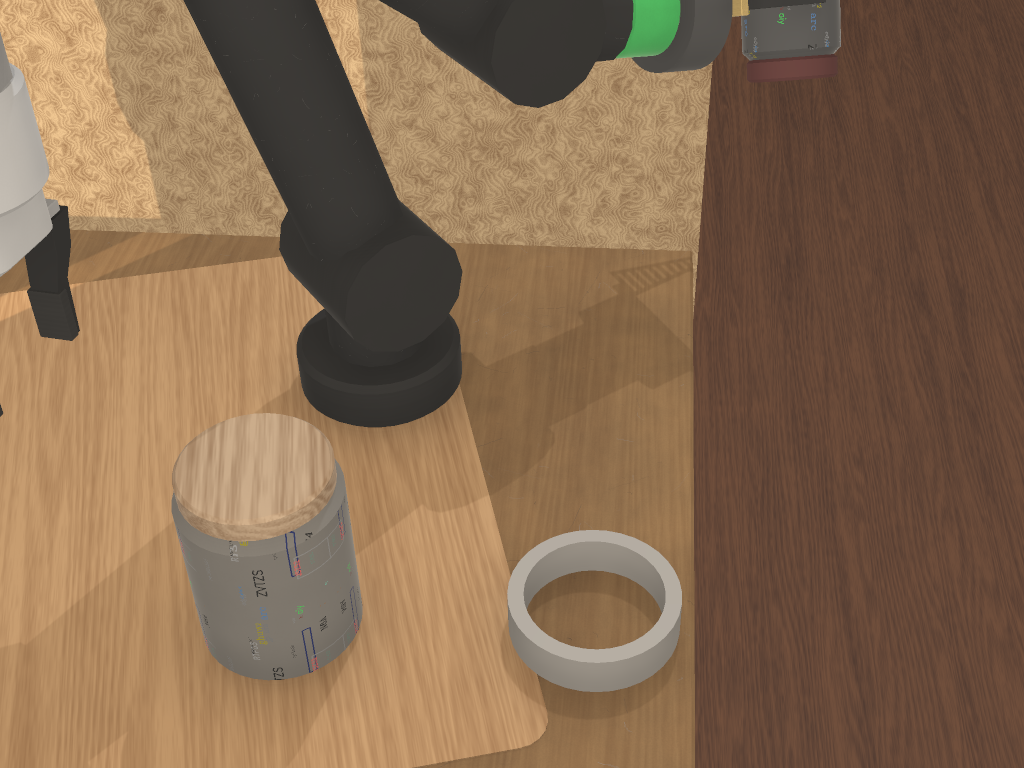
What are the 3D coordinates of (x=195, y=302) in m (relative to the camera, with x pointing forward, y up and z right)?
(0.998, 0.058, -0.225)

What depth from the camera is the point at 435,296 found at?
85.4 centimetres

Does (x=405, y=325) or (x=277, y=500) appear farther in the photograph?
(x=405, y=325)

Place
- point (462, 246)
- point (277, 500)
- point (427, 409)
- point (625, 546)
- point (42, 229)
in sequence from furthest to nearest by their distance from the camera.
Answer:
1. point (462, 246)
2. point (427, 409)
3. point (625, 546)
4. point (277, 500)
5. point (42, 229)

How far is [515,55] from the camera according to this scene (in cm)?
80.1

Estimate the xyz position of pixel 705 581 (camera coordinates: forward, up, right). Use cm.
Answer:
(168.5, -23.7, 23.3)

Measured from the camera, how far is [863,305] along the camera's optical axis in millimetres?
2093

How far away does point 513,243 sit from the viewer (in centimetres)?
119.6

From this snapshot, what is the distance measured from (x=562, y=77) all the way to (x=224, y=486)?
32.4 cm

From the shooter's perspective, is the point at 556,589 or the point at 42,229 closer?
the point at 42,229

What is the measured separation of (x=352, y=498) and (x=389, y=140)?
15.79 inches

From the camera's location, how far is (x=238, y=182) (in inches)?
46.55

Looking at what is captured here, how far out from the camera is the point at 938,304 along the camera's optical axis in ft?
6.858

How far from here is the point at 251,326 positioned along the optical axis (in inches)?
38.37

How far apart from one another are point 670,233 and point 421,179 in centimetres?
21.3

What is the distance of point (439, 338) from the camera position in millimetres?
903

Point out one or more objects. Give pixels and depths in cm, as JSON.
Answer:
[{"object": "jar", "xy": [792, 42], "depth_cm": 92.7}]

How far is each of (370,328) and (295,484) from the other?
0.587 feet
